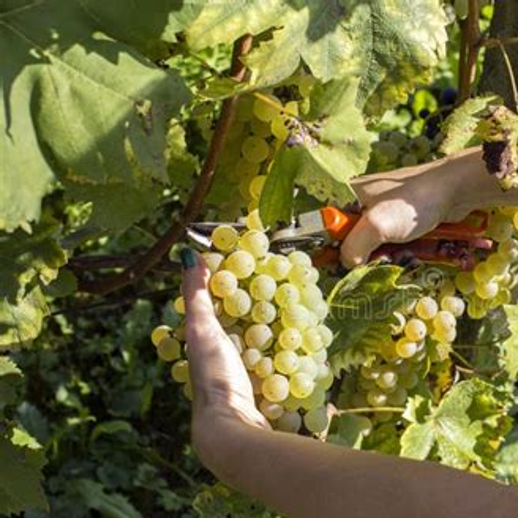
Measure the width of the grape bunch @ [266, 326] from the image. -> 0.4 feet
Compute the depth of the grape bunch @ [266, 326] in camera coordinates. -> 4.2 feet
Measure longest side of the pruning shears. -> 0.7 feet
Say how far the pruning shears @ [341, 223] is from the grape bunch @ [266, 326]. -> 0.3 feet
